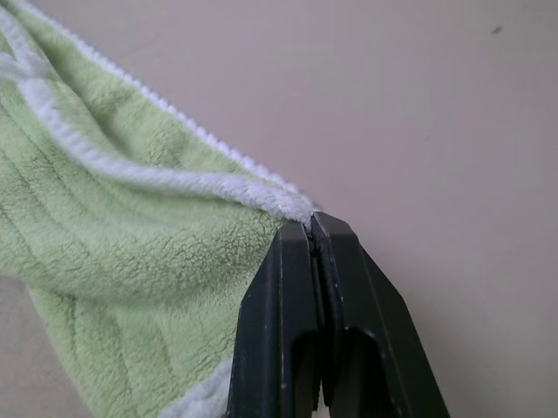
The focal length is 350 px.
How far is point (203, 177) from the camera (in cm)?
11.1
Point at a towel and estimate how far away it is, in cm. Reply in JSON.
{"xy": [113, 198], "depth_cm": 11.7}
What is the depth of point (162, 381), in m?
0.088
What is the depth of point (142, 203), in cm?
11.5
